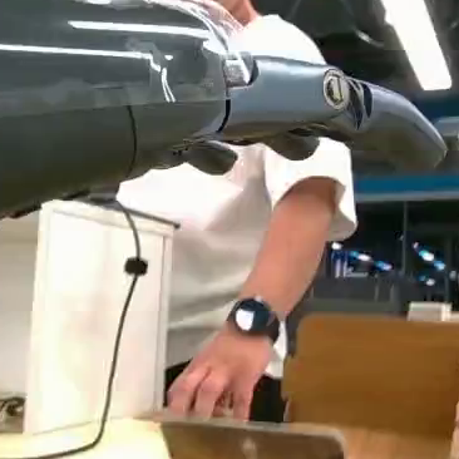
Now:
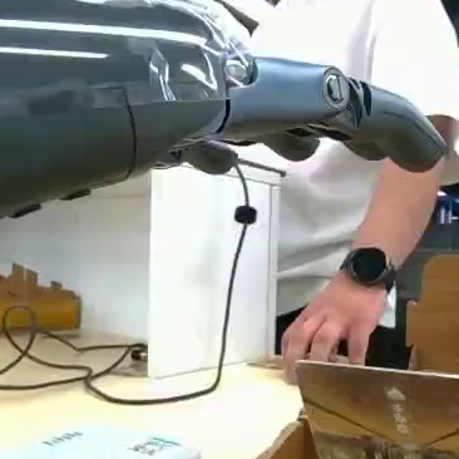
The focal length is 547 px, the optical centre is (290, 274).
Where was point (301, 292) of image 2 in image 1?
[193, 343]
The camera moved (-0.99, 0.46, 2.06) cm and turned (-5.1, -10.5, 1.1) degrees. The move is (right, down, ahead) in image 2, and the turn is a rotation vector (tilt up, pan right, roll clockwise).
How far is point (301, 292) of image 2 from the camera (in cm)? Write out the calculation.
Same point in image 1: (193, 343)
Lens distortion: small
Corrected for the turn = (193, 343) rotated by (5.1, 10.5, -1.1) degrees = (295, 294)
Shift in x = 295 - 301 = -6 px, too small to triangulate
Depth ≈ 81.7 cm
